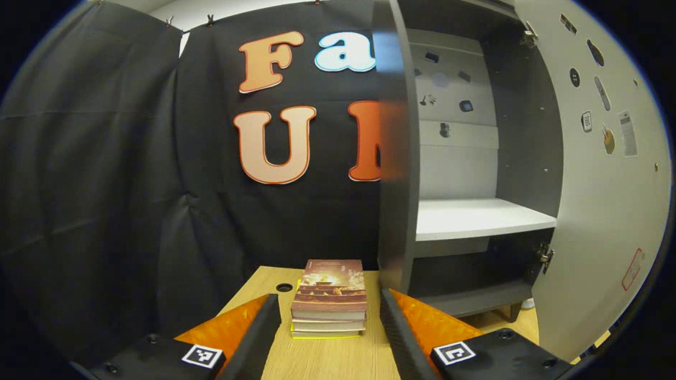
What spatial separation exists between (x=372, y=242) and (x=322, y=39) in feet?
2.999

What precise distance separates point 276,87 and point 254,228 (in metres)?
0.613

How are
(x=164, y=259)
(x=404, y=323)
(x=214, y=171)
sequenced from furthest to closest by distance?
(x=214, y=171) → (x=164, y=259) → (x=404, y=323)

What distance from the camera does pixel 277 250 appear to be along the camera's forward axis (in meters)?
0.849

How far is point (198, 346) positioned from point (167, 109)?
0.958 m

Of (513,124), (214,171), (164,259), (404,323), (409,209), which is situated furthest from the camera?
(214,171)

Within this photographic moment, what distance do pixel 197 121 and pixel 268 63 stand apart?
1.267ft

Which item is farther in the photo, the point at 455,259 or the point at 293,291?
the point at 293,291

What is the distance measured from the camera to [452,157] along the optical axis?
59.0 centimetres

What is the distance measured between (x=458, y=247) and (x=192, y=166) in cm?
98.3

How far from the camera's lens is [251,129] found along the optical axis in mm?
789

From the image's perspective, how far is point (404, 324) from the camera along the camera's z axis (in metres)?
0.100

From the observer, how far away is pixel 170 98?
678 millimetres

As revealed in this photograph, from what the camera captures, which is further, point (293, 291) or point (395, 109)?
point (293, 291)

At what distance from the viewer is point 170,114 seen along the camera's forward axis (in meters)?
0.688

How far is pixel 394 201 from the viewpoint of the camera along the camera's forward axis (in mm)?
436

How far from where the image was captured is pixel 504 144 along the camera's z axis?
533 millimetres

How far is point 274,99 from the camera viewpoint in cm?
77.1

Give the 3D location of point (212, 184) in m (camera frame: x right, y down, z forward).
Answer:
(-0.498, -0.026, 0.833)

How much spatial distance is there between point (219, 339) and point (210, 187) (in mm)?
881

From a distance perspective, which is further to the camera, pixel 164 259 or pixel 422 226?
pixel 164 259

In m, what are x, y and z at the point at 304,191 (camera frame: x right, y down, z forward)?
(-0.115, 0.007, 0.805)

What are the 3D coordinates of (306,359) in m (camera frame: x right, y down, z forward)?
(-0.065, 0.414, 0.369)
